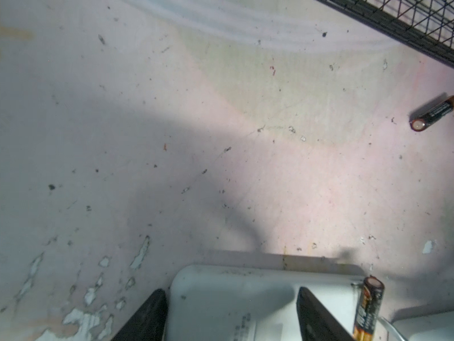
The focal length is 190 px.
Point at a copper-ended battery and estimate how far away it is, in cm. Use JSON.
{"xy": [368, 308], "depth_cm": 10.9}
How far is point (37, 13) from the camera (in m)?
0.08
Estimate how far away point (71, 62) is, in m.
0.09
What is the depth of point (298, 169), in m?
0.12
